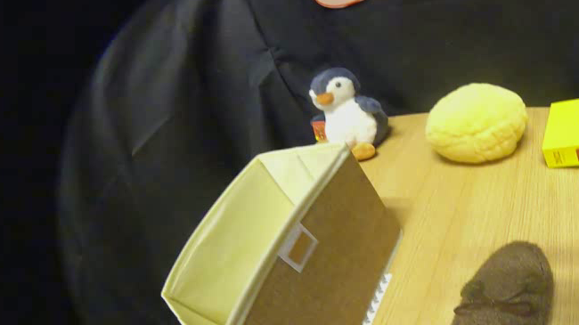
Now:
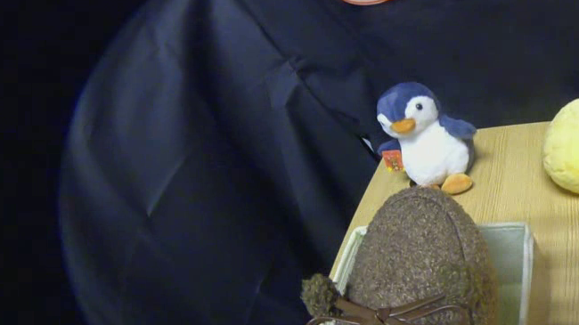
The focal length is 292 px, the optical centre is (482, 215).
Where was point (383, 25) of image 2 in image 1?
[344, 25]
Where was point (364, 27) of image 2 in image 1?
[331, 26]
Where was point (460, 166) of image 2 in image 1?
[367, 137]
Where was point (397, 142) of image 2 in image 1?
[323, 114]
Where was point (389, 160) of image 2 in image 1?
[317, 130]
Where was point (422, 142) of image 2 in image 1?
[338, 114]
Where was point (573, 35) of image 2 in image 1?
[488, 33]
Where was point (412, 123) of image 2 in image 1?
[331, 97]
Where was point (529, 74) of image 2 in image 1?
[452, 69]
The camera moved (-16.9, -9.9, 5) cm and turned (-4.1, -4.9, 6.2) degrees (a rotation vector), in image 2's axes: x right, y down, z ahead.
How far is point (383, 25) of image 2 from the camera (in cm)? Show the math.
Same point in image 1: (344, 25)
Lens distortion: too large to triangulate
Depth by eye ≈ 51.5 cm
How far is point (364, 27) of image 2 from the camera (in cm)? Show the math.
Same point in image 1: (331, 26)
Lens distortion: too large to triangulate
Depth by eye ≈ 52.7 cm
